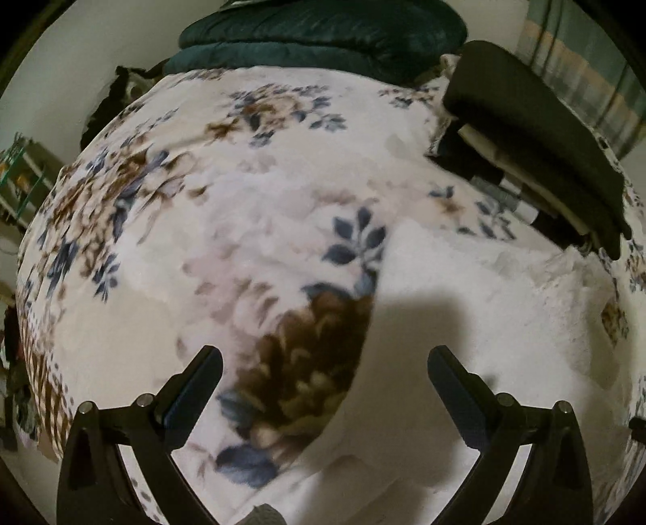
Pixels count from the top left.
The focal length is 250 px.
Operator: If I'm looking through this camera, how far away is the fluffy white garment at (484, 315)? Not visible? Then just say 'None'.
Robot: Approximately 0.175 metres.
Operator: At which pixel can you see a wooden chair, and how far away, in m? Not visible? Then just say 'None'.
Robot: None
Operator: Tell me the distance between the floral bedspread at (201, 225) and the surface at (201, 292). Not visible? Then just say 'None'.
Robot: It comes to 0.070 metres.
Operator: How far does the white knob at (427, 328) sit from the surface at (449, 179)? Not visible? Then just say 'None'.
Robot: None
